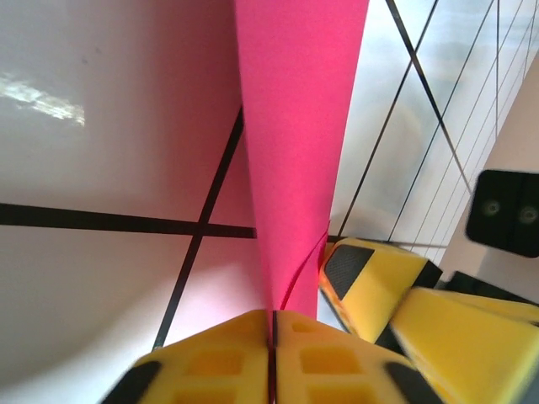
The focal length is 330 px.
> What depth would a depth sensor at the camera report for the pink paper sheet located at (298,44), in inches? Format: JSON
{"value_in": 3.6}
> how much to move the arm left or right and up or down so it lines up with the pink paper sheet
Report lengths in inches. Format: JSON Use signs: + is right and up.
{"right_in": 0.3, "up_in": 2.8}
